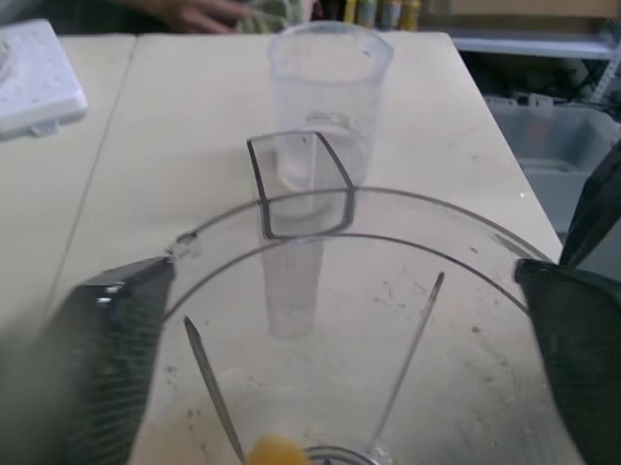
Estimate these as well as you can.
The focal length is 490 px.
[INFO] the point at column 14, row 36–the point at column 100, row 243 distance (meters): 0.315
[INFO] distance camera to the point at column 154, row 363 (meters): 0.086
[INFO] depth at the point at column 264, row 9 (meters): 0.719
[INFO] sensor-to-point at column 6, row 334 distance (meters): 0.305
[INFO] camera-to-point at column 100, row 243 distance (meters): 0.359
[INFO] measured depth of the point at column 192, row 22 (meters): 0.699
